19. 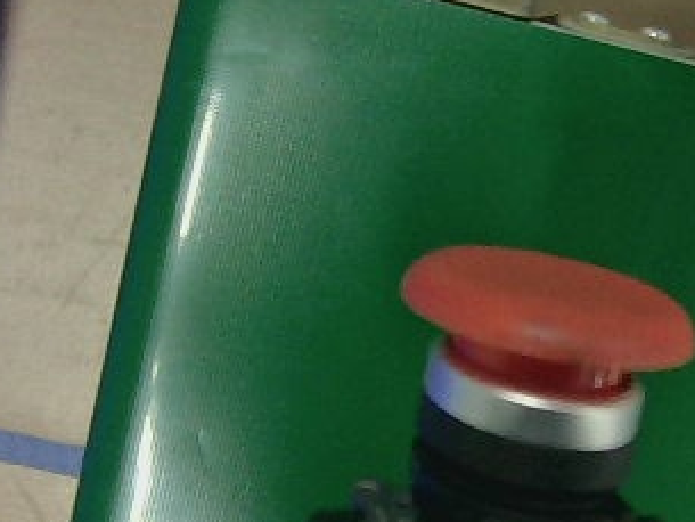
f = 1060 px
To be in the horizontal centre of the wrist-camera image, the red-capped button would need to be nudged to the left.
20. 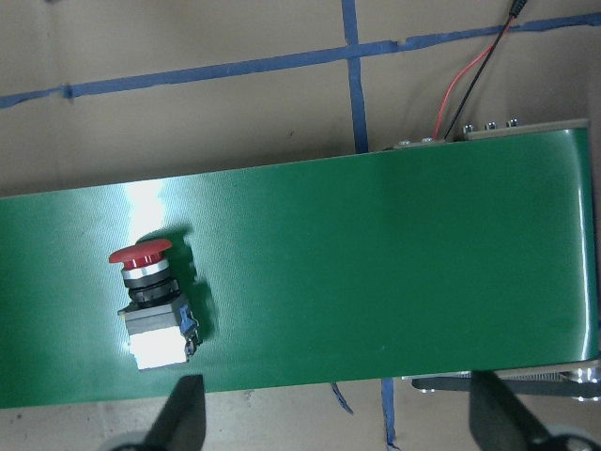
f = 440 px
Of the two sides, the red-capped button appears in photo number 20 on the left.
